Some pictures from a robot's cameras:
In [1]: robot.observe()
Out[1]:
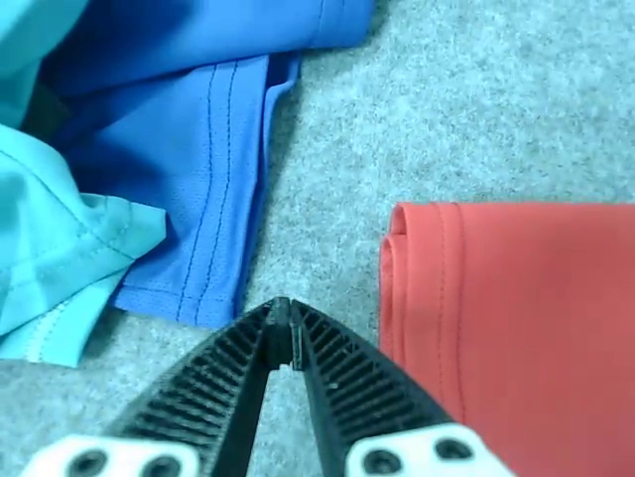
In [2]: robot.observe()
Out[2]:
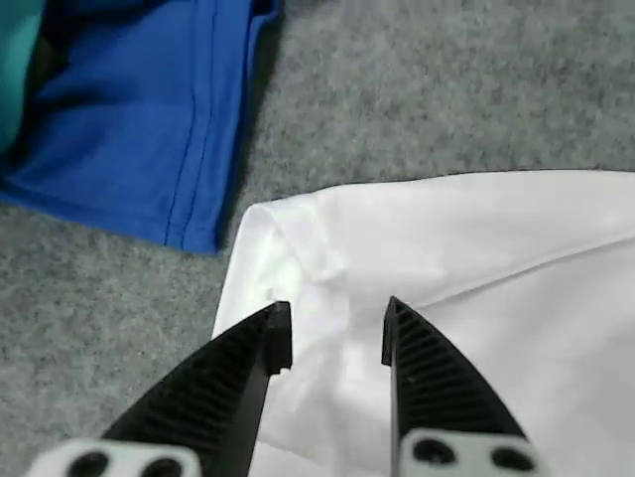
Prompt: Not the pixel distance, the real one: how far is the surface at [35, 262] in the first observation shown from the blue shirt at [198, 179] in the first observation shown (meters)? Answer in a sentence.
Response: The blue shirt at [198, 179] in the first observation shown lies at a distance from the surface at [35, 262] in the first observation shown of about 0.055 m.

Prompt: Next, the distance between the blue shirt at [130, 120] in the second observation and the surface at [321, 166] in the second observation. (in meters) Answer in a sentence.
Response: The Euclidean distance from the blue shirt at [130, 120] in the second observation to the surface at [321, 166] in the second observation measures 0.070 m.

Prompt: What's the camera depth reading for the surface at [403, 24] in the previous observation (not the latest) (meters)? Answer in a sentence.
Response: The depth at the surface at [403, 24] in the previous observation (not the latest) is 0.170 m.

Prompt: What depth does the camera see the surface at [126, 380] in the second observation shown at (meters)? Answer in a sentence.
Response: The surface at [126, 380] in the second observation shown sits 0.170 m from the camera.

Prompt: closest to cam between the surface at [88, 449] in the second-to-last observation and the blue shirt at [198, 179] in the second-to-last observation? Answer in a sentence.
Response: Of the surface at [88, 449] in the second-to-last observation and the blue shirt at [198, 179] in the second-to-last observation, the camera is closer to the surface at [88, 449] in the second-to-last observation.

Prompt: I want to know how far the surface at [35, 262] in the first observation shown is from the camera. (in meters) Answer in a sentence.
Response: The estimated depth of the surface at [35, 262] in the first observation shown from the camera is 0.133 m.

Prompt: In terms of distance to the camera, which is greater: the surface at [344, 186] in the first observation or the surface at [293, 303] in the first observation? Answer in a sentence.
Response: Between the surface at [344, 186] in the first observation and the surface at [293, 303] in the first observation, the one lying at greater depth is the surface at [344, 186] in the first observation.

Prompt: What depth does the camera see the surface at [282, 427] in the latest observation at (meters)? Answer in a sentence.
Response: The distance between the lens and the surface at [282, 427] in the latest observation is 0.172 m.

